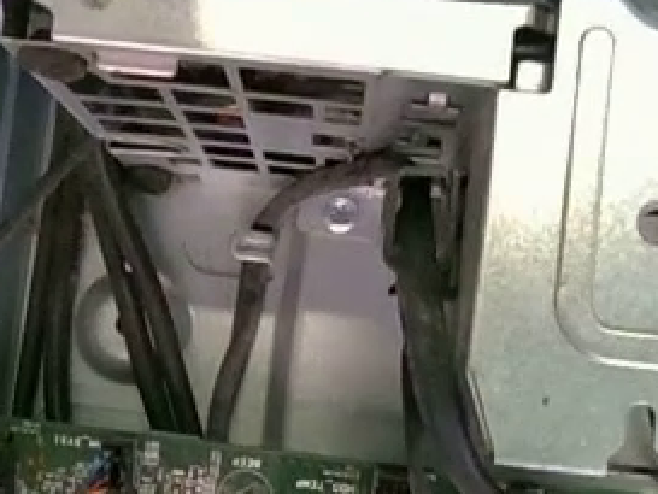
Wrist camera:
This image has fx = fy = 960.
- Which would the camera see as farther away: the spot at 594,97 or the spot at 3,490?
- The spot at 3,490, it's more distant.
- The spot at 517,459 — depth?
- The depth is 131 mm.
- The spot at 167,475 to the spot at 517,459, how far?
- It's about 103 mm.
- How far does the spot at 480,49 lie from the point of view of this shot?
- Roughly 140 mm from the viewpoint.
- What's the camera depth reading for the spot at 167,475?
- Roughly 210 mm from the viewpoint.
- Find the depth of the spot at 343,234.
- I'd say 230 mm.
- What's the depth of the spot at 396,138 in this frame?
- The camera is 175 mm from the spot at 396,138.
